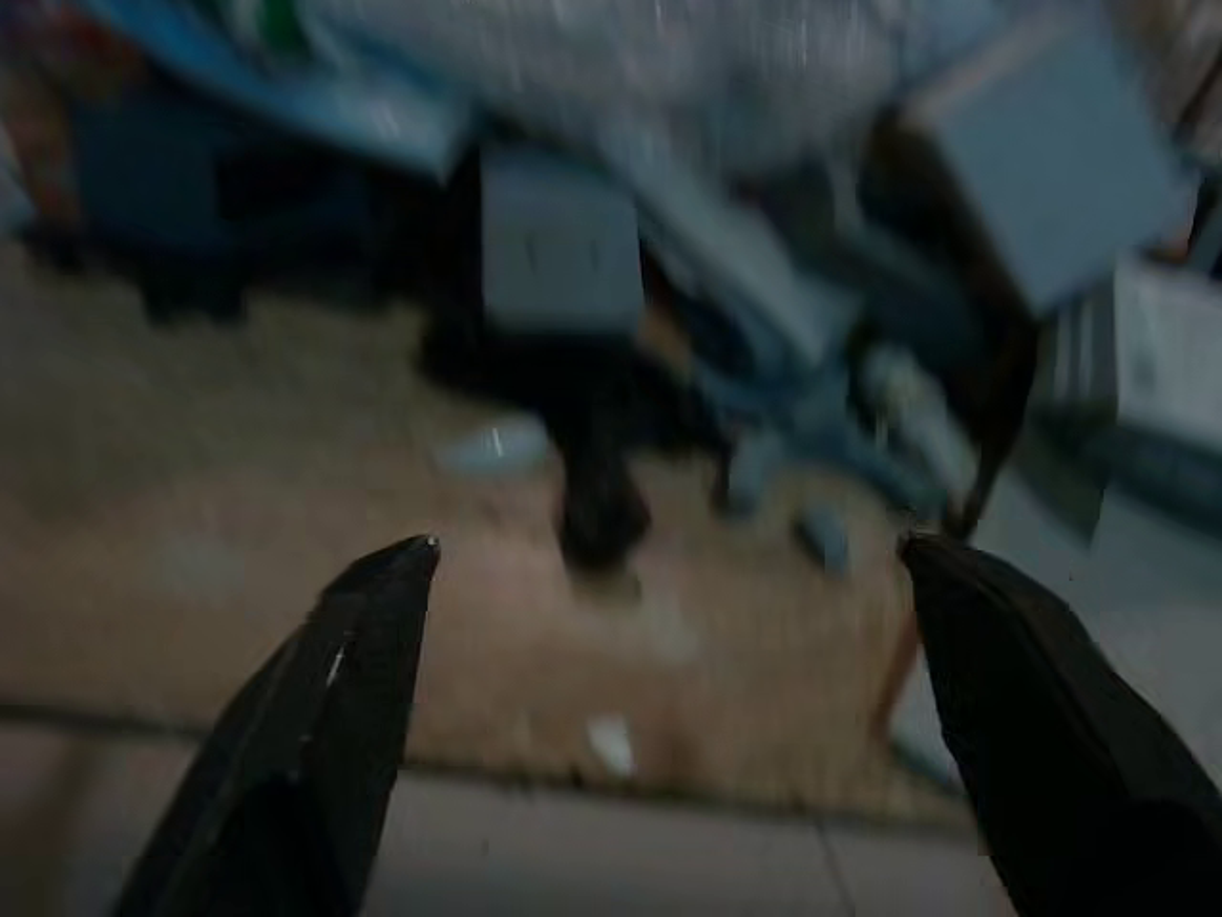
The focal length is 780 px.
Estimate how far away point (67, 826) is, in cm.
81.5
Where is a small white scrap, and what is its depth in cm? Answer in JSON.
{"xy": [608, 730], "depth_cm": 17.3}
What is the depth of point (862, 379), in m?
0.257
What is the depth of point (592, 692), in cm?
17.9
